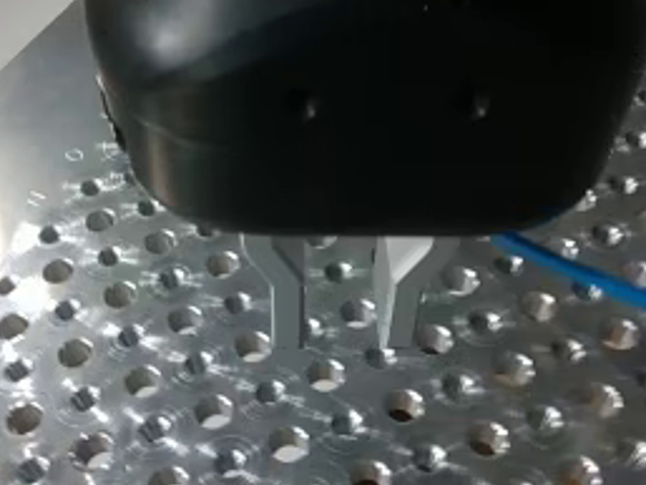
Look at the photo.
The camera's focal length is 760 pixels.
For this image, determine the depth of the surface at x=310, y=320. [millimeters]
Depth: 196 millimeters.
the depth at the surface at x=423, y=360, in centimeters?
The depth is 19 centimeters.
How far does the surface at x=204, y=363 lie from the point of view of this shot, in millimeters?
Approximately 188 millimeters.
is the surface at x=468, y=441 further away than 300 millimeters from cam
Nope
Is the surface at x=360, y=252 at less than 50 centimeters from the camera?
Yep
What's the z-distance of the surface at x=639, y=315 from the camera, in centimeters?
The depth is 19 centimeters.
